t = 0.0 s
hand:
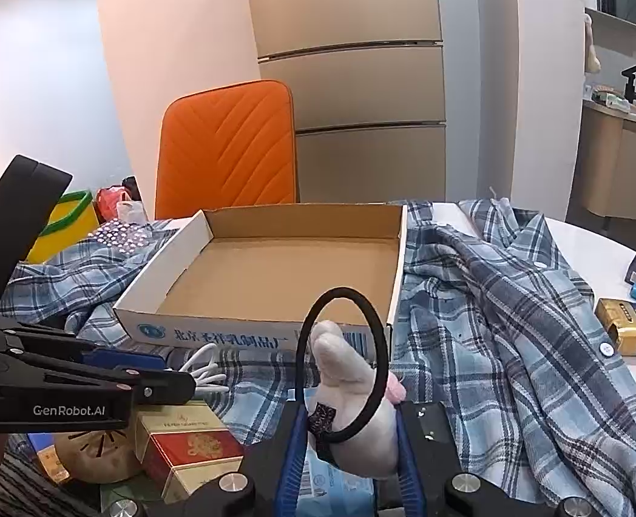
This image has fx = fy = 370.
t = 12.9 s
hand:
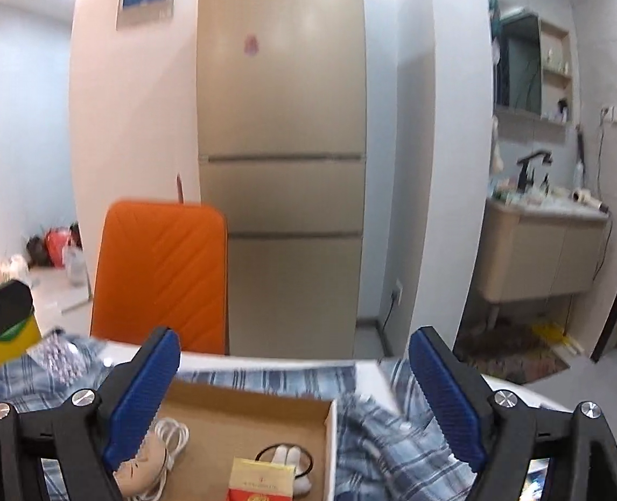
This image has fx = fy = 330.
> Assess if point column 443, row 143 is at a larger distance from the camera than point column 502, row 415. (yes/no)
Yes
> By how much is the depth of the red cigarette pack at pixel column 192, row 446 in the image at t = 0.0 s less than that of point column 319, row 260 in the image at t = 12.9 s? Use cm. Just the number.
91.4
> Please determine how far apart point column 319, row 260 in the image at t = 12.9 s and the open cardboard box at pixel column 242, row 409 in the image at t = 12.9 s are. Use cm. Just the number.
75.6
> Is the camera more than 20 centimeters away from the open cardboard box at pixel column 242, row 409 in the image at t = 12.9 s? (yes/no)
Yes
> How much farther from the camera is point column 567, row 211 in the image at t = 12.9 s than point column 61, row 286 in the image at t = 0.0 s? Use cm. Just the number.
75.1
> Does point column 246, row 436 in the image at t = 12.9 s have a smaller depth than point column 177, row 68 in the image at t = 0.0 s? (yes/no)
Yes
